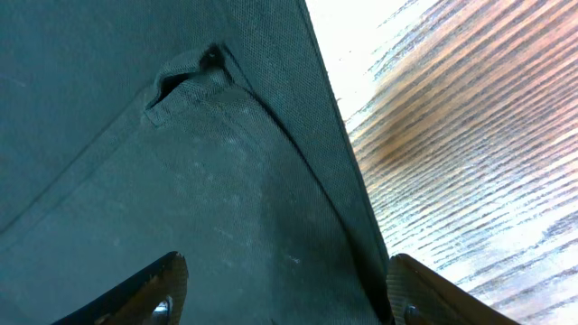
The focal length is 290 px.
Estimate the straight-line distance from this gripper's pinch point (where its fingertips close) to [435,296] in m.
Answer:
0.045

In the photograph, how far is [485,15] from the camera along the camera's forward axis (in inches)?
3.99

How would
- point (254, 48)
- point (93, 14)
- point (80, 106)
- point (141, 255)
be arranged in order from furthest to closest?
point (141, 255)
point (80, 106)
point (93, 14)
point (254, 48)

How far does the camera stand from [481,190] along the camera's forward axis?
118mm

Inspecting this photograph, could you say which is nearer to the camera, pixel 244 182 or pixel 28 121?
pixel 244 182

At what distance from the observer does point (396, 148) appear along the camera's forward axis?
0.406 feet

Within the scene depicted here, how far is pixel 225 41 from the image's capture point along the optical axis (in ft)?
0.435

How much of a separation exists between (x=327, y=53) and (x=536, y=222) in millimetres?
107

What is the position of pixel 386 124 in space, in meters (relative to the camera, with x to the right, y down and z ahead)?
(0.042, -0.016, 0.122)

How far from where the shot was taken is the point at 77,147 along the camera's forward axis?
183 millimetres

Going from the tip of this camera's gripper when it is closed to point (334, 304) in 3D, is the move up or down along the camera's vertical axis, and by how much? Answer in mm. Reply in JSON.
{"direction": "down", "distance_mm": 42}

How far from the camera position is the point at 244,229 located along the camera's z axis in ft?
0.527

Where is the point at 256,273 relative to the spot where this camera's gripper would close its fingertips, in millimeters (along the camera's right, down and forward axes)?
(-17, 29, 72)

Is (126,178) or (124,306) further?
(126,178)

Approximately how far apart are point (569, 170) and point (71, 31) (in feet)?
0.783

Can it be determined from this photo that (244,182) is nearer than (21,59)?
Yes

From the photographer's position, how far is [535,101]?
0.342ft

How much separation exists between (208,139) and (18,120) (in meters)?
0.145

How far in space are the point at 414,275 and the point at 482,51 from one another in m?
0.084

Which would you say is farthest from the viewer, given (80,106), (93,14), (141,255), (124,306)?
(141,255)

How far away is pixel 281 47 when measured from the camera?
126mm

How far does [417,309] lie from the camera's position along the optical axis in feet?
0.249

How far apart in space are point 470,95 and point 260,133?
8.8 centimetres

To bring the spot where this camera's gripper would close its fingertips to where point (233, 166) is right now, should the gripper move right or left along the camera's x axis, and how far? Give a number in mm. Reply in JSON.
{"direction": "left", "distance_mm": 27}

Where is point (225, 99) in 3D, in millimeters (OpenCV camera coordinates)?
(-29, -30, 141)

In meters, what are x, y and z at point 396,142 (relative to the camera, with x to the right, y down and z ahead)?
(0.046, -0.008, 0.123)
